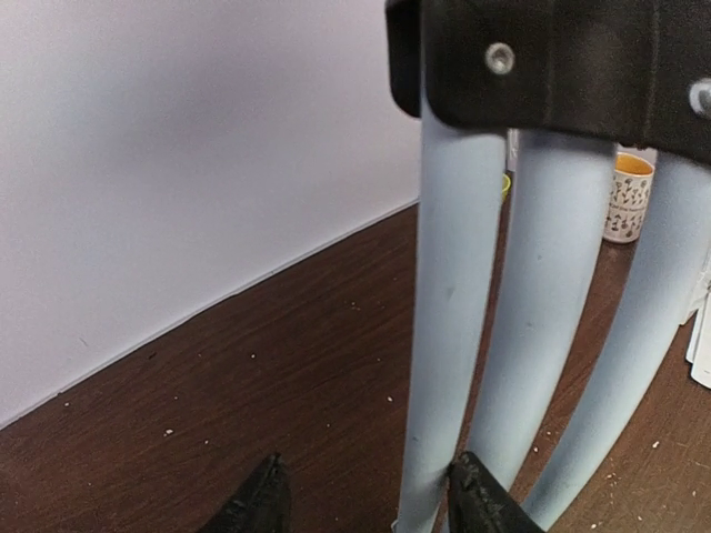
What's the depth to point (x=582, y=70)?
0.039 metres

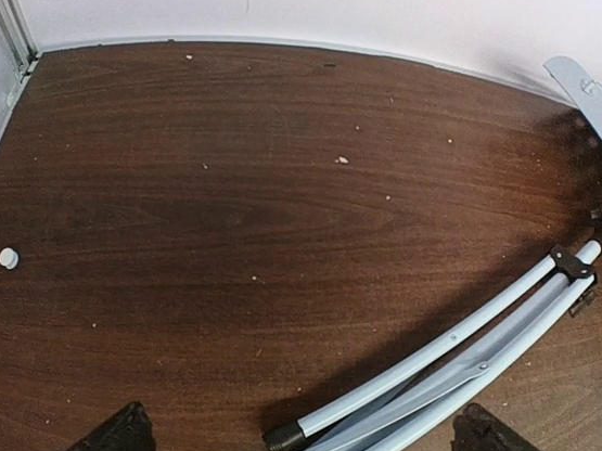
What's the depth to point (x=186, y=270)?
0.271 metres

